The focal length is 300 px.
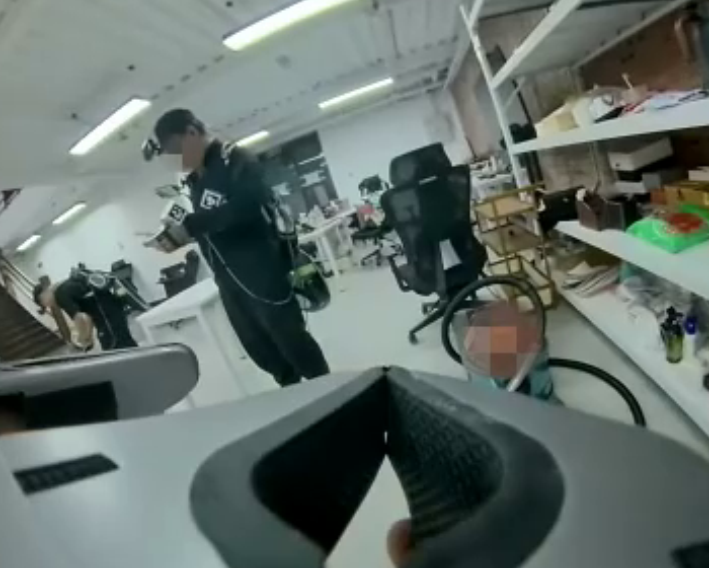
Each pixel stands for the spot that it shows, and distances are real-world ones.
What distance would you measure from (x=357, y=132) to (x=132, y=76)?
3.41 metres

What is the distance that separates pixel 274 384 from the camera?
7.002 feet

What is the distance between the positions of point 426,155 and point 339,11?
2203 mm

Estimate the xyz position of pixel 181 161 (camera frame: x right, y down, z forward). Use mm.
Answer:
(-763, -499, 1178)

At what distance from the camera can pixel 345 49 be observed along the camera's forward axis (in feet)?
10.79

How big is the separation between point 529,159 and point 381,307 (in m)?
1.81

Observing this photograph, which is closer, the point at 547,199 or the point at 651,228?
the point at 651,228

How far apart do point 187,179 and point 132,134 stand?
3.40 m

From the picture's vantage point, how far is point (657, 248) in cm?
69.5

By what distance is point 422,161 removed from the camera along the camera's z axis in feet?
4.68

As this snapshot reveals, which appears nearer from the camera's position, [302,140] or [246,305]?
[246,305]

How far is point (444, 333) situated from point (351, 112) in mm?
4461

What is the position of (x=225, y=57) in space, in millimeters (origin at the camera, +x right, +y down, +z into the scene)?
(-1446, -2318, 2611)

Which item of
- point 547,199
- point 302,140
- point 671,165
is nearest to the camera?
point 671,165

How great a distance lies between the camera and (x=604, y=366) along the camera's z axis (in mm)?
1126

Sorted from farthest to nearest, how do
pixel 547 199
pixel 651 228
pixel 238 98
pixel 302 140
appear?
1. pixel 302 140
2. pixel 238 98
3. pixel 547 199
4. pixel 651 228

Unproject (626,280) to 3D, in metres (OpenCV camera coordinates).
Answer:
(1.274, 0.041, 1.140)

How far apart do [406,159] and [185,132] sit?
40.74 inches

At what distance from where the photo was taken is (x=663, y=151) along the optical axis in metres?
0.88

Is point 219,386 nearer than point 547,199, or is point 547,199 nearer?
point 547,199

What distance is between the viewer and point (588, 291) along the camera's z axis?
131.9 centimetres

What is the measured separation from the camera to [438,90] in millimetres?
4266

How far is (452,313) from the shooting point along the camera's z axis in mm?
1316
